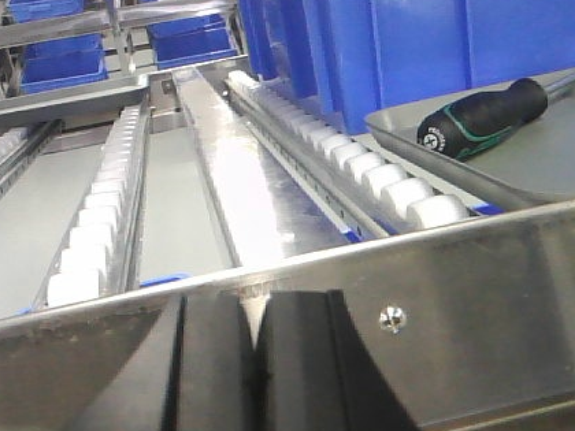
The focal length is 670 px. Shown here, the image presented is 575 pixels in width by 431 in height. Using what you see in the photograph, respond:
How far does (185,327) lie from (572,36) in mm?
451

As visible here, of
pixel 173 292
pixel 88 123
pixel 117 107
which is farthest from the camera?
pixel 88 123

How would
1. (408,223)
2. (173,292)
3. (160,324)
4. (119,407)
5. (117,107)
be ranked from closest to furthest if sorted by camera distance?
(119,407) → (160,324) → (173,292) → (408,223) → (117,107)

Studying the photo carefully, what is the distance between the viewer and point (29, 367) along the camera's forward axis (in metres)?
0.20

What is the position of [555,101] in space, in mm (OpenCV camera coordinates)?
(172, -74, 444)

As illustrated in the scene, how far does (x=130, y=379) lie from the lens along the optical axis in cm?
9.5

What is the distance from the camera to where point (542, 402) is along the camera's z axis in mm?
231

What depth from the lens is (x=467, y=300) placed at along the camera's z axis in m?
0.22

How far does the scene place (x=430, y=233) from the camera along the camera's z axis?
8.32 inches

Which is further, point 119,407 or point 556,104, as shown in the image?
point 556,104

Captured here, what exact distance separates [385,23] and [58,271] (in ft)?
0.87

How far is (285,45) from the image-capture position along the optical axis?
1.880ft

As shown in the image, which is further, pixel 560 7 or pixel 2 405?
pixel 560 7

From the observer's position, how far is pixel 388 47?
455 mm

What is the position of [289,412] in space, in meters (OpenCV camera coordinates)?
(0.000, 0.025, 0.087)

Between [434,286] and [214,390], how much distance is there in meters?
0.13

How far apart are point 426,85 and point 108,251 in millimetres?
246

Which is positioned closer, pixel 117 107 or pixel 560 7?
pixel 560 7

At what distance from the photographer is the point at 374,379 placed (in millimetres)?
98

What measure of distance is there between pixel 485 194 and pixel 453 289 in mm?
94

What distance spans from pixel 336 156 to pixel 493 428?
9.15 inches

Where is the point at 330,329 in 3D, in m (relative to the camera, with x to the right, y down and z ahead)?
(0.006, 0.017, 0.104)

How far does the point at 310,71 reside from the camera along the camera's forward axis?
0.54 meters
